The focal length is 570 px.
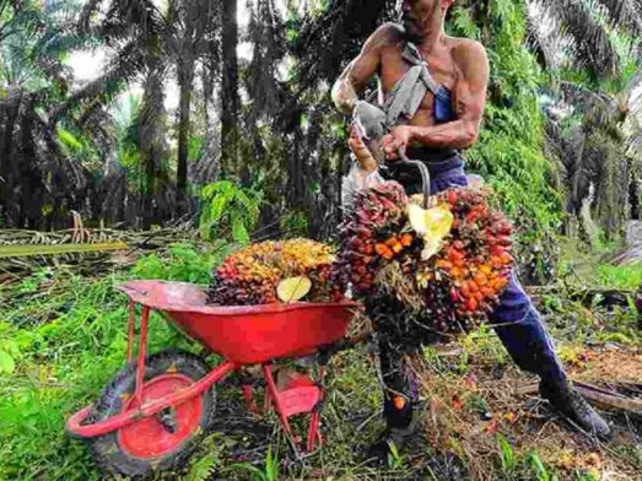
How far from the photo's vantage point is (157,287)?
2.18 m

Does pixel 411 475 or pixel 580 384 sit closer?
pixel 411 475

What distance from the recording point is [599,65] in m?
10.5

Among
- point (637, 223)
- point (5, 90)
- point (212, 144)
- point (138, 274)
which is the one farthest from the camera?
point (212, 144)

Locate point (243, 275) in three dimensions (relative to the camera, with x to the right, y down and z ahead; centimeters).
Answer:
(-31, 14, 228)

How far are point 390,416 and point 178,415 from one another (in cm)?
84

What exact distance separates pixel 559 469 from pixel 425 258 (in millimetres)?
1150

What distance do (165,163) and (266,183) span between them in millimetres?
7729

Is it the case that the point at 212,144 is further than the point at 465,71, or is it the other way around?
the point at 212,144

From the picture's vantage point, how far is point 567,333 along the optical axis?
14.2 ft

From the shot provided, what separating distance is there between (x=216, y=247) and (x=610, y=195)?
55.8ft

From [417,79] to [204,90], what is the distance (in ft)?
41.8

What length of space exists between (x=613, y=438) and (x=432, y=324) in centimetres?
126

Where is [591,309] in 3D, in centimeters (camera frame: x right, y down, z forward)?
(234, 60, 488)

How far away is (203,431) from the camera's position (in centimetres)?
214

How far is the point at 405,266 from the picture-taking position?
1.74 m

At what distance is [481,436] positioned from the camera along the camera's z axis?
2.40 metres

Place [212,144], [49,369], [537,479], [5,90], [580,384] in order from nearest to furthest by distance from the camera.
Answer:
[537,479] → [580,384] → [49,369] → [5,90] → [212,144]

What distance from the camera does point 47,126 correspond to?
60.0 ft

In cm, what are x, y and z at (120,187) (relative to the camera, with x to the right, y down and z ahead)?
(-696, -186, 2007)

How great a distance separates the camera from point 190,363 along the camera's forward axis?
7.20 feet

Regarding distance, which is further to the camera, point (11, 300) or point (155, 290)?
point (11, 300)

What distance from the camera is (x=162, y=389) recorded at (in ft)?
6.93
